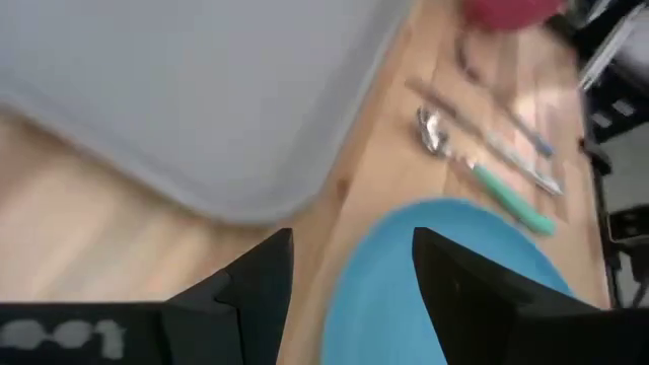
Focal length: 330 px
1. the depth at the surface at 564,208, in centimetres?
About 39.2 centimetres
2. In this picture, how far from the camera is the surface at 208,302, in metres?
About 0.060 metres
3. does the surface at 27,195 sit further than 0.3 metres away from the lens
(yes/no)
No
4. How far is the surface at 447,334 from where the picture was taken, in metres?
About 0.084 metres
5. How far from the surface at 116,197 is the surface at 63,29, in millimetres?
About 131 millimetres
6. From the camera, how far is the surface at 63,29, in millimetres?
About 224 millimetres
